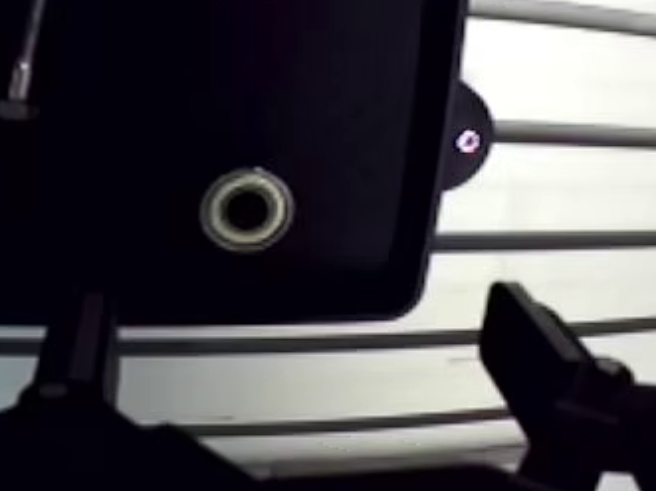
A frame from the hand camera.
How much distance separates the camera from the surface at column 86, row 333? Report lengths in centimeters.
The surface at column 86, row 333 sits about 13.9 cm away.
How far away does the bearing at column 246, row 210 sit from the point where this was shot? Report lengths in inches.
Depth: 11.1 in.
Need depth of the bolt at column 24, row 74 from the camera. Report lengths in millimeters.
233 mm, roughly.
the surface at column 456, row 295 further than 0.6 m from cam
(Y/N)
N.
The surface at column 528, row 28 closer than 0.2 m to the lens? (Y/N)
N.
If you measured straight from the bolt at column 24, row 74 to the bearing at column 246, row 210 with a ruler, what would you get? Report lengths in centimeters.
Just about 9.6 cm.
